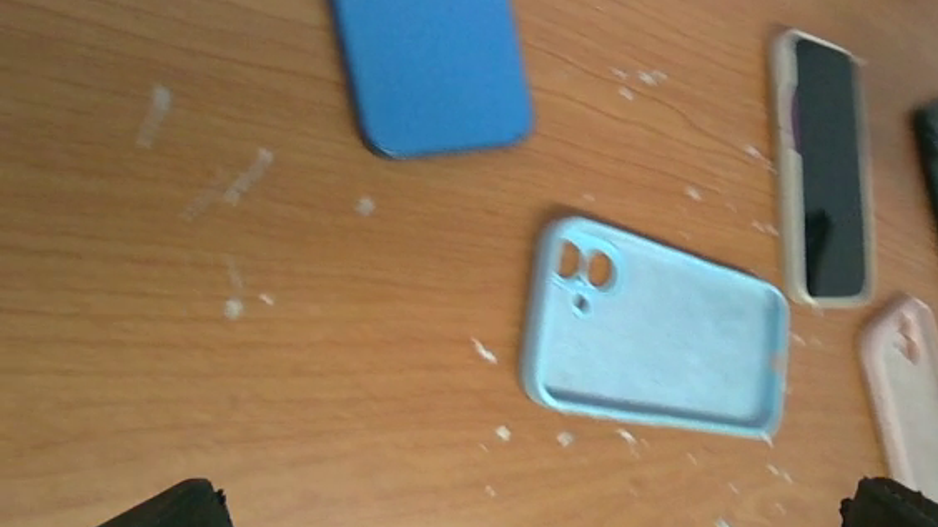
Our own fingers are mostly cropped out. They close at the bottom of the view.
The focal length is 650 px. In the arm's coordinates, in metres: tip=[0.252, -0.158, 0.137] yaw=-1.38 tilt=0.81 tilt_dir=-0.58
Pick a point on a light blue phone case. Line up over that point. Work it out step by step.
Light blue phone case: at (677, 344)
Where the gripper would land: (289, 432)
Offset right in the image ≈ 0.170 m
Offset up in the image ≈ 0.028 m
Image right, in the arm's axes = (cos(yaw), sin(yaw)) = (cos(-1.38), sin(-1.38)) = (0.190, -0.982)
Image up, in the arm's axes = (-sin(yaw), cos(yaw)) = (0.982, 0.190)
Move = offset right × image right + offset up × image up = 0.170 × (0.190, -0.982) + 0.028 × (0.982, 0.190) = (0.060, -0.162) m
Target = tip + move = (0.252, -0.158) + (0.060, -0.162) = (0.312, -0.320) m
Distance to move = √(0.060² + (-0.162)²) = 0.173 m
Lined up to begin with (within 0.02 m)? 0.173 ≥ 0.02, so no
